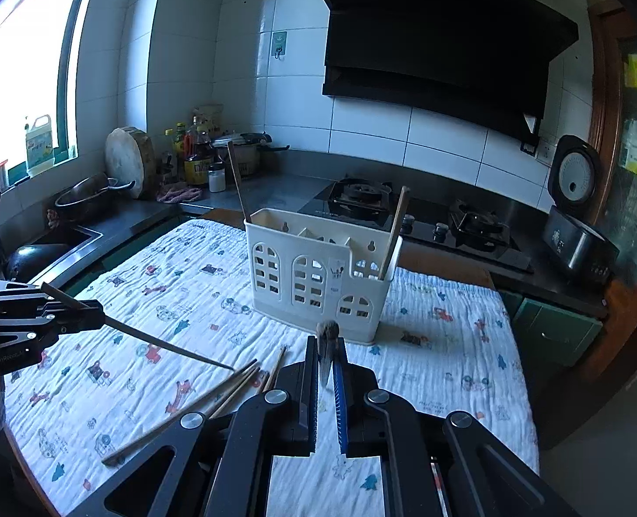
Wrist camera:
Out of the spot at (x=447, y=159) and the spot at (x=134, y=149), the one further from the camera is the spot at (x=447, y=159).
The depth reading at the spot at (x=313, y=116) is 107.4 cm.
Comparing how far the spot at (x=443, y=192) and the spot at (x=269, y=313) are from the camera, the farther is the spot at (x=443, y=192).
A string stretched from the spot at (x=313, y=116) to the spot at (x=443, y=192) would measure 64.7 cm.
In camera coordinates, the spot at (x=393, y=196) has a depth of 104.6 cm.
